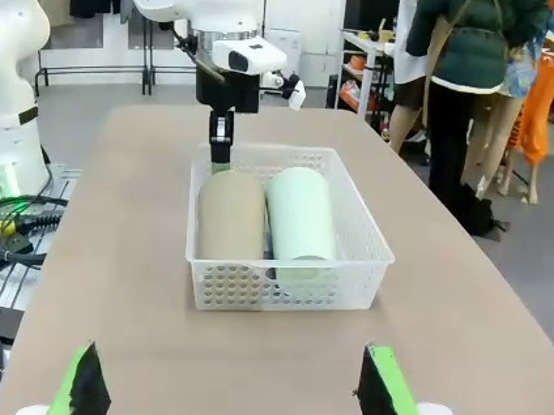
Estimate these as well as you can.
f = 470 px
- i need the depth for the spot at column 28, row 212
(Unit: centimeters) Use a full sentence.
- Seen from the camera, the spot at column 28, row 212 lies at a depth of 84 cm.
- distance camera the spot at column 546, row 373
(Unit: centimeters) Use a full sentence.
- Relative to the camera, the spot at column 546, row 373 sits at a depth of 45 cm.
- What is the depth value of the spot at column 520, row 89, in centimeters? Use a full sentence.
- From the lens, the spot at column 520, row 89 is about 203 cm away.
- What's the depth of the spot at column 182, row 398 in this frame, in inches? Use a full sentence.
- The spot at column 182, row 398 lies at roughly 15 in from the camera.
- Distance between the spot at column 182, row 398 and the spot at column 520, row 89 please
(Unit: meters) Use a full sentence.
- In the real scene, the spot at column 182, row 398 and the spot at column 520, row 89 are separated by 2.19 m, point to point.
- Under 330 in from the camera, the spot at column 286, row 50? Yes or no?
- yes
